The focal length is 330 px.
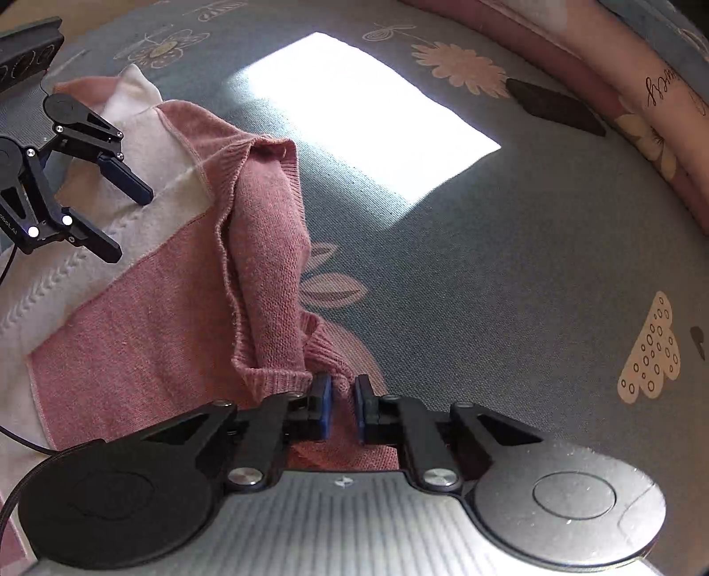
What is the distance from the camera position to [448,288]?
20.3 cm

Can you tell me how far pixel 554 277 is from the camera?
0.210 m

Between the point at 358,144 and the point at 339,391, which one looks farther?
the point at 358,144

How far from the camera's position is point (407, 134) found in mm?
262

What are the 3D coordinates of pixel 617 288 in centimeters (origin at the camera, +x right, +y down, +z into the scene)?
(23.0, -1.4, 20.9)

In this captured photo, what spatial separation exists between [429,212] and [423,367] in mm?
111

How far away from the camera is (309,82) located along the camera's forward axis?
0.295 meters

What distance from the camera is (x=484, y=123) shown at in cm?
28.1

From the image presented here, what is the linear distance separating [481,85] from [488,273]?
0.924ft

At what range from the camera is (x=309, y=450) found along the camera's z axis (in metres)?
0.138

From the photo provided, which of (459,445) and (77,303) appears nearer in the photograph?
(459,445)

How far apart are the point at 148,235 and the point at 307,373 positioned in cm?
16.6

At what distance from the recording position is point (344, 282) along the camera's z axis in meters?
0.203

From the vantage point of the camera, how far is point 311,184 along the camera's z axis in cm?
23.4

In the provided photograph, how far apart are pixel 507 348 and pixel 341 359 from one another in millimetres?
109

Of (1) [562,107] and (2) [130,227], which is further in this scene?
(1) [562,107]

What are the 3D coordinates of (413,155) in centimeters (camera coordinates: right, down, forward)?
(5.7, -12.3, 25.1)

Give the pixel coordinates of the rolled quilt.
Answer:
(621,89)
